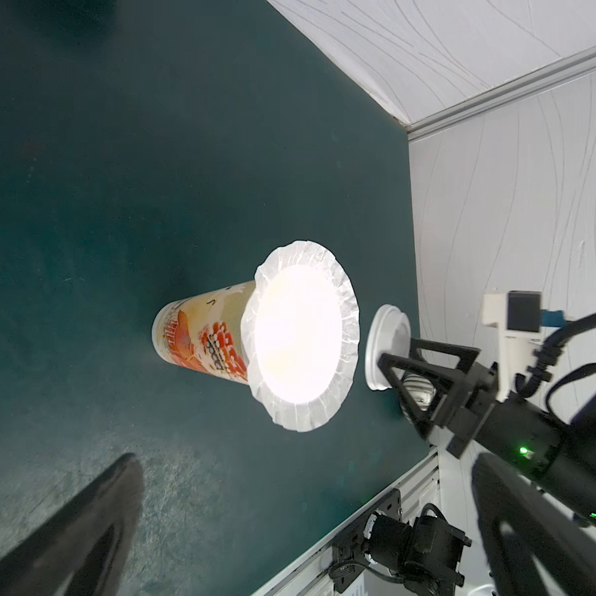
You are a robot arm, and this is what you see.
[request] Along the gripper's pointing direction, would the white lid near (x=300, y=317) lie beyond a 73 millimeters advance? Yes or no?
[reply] yes
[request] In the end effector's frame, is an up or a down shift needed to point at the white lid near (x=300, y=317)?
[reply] down
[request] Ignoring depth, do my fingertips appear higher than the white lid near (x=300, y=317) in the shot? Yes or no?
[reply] no
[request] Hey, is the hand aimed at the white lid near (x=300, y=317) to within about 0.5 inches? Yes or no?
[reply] no
